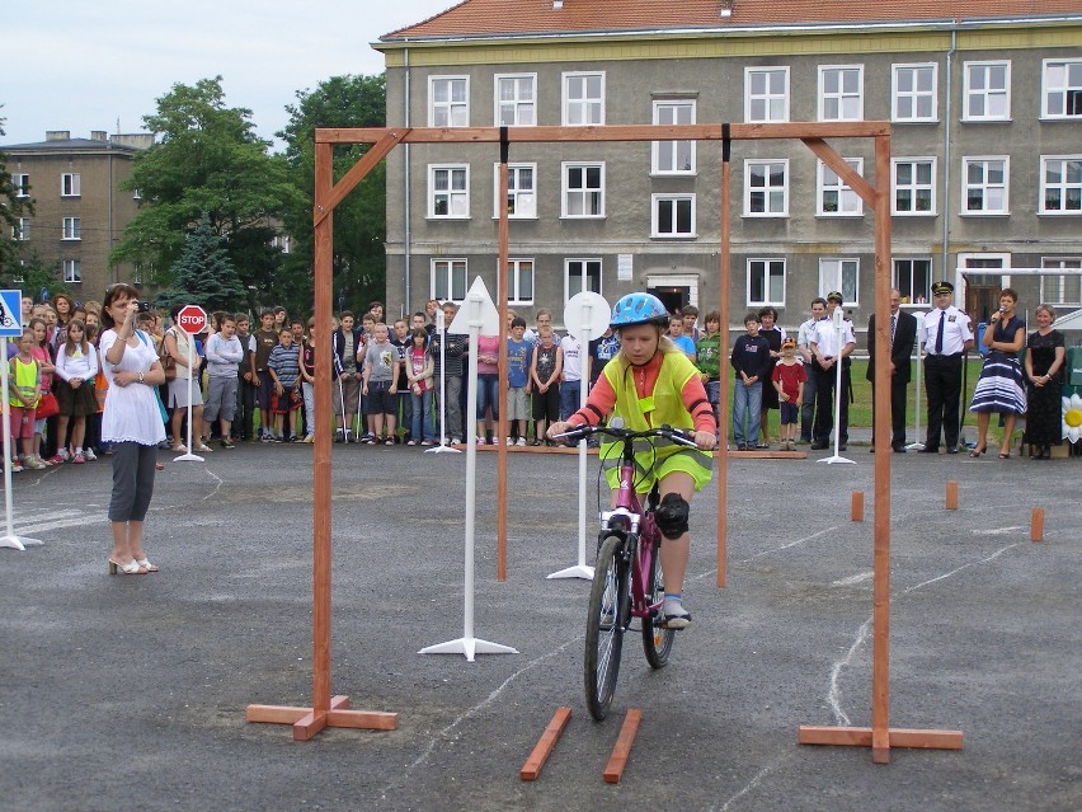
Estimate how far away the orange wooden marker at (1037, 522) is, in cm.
1258.6
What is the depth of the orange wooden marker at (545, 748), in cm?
625.4
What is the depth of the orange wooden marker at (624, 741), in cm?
622.3
